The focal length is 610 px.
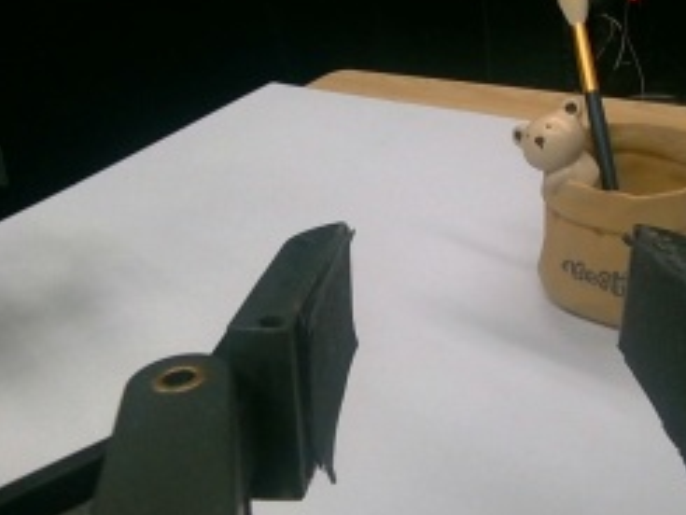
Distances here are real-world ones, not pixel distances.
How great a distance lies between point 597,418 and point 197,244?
1.016ft

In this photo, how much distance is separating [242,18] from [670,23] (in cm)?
123.4

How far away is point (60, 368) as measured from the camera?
1.249 ft

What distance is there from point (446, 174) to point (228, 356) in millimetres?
386

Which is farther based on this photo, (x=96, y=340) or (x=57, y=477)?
(x=96, y=340)

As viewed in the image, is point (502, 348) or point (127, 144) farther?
point (127, 144)

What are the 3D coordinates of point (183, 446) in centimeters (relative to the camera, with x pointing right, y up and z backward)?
(-1.5, -1.8, -6.2)

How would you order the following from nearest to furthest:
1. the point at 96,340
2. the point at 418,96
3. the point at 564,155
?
1. the point at 564,155
2. the point at 96,340
3. the point at 418,96

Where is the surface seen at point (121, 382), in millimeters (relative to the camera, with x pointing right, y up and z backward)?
(-118, -68, -354)

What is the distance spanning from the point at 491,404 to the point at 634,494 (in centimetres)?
7.0

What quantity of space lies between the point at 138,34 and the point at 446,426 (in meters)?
1.15

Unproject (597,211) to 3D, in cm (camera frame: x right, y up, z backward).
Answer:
(10.6, 1.9, -24.1)

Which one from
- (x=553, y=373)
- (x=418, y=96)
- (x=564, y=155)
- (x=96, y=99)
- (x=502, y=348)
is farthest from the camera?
(x=96, y=99)

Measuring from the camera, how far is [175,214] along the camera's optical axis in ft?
1.67

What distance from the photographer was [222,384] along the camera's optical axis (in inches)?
2.82

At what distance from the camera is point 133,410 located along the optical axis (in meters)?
0.07

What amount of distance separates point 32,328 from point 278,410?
0.40 meters

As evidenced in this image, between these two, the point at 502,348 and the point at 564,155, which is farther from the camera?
the point at 502,348

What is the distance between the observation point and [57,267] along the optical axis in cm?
48.7

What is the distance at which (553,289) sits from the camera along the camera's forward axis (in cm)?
29.0

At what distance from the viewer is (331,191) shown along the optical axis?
0.47 metres

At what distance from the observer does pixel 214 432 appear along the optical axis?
6.4 centimetres

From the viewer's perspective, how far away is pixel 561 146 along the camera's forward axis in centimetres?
24.3
